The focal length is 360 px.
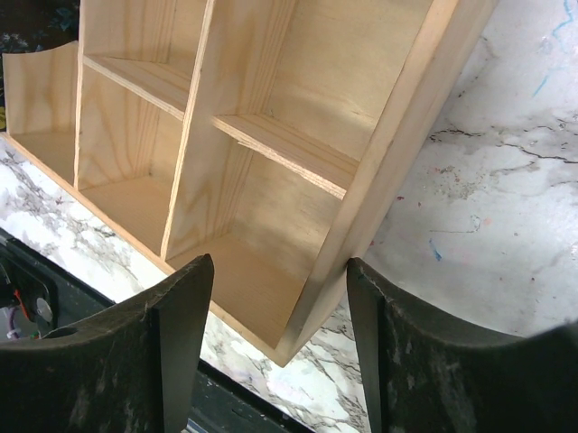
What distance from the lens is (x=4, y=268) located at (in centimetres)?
40.7

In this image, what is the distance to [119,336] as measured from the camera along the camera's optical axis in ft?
0.236

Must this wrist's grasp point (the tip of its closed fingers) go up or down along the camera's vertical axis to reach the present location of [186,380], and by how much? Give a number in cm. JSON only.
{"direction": "down", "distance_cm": 3.2}

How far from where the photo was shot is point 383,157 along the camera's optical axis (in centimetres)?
10.4

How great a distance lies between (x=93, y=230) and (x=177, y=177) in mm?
198

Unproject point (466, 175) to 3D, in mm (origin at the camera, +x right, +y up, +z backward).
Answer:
(71, 18, -143)

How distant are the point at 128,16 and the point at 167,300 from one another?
0.510ft

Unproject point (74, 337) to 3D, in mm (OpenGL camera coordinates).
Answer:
(-42, -23, -68)

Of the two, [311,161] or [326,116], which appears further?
[326,116]

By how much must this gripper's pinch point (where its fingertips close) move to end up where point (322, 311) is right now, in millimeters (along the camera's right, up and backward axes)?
(20, -22, -9)

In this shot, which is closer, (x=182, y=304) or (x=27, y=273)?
(x=182, y=304)

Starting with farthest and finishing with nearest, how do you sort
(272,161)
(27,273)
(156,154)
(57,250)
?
(27,273) > (57,250) > (156,154) > (272,161)

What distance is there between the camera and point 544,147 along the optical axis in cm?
12.7

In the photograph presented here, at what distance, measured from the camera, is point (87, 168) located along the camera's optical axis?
19.7 centimetres

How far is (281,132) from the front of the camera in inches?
6.43

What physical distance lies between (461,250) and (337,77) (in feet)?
0.309

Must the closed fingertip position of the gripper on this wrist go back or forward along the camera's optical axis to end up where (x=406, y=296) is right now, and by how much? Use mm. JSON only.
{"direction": "back", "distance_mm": 51}

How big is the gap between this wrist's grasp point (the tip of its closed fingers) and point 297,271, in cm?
5.0

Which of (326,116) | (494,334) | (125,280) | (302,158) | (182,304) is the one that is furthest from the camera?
(125,280)

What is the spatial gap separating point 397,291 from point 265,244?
114 mm

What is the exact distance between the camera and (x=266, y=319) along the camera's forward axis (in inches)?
6.44

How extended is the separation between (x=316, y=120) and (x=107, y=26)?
0.111 meters

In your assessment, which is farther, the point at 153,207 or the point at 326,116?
the point at 153,207

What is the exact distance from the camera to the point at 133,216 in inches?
7.81

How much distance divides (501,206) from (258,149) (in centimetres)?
9.9

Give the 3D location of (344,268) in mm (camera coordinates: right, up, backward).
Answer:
(22, -20, -147)

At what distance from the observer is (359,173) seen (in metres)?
0.109
